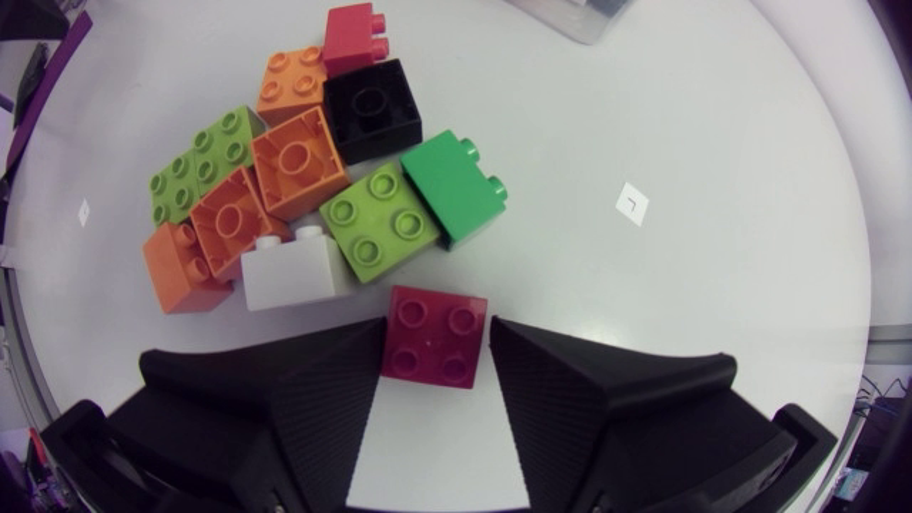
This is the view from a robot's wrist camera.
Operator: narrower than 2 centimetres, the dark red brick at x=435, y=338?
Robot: No.
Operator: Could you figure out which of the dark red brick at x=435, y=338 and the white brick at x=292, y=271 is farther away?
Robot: I'd go with the dark red brick.
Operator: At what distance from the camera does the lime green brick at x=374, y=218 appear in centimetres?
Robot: It's about 10.6 centimetres away.
